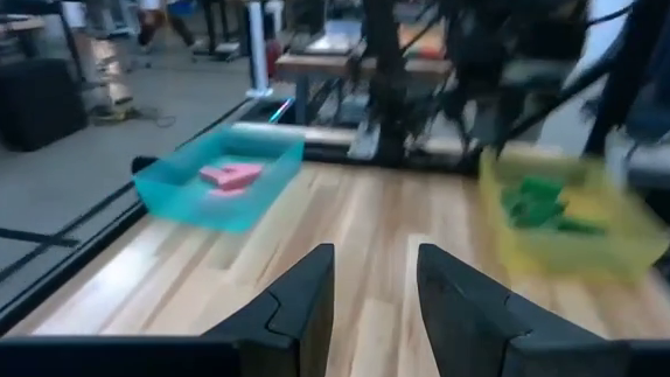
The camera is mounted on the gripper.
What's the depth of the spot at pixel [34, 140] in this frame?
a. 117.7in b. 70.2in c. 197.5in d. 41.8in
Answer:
a.
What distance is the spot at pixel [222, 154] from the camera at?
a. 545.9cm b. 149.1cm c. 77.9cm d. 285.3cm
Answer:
c.
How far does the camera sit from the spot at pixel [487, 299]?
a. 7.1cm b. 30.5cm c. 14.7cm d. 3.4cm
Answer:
a.
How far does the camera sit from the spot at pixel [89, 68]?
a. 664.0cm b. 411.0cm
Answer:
b.
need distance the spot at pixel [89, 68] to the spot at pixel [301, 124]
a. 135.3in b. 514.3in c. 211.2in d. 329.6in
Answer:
a.
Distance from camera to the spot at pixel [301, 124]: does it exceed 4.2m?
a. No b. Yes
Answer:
a.
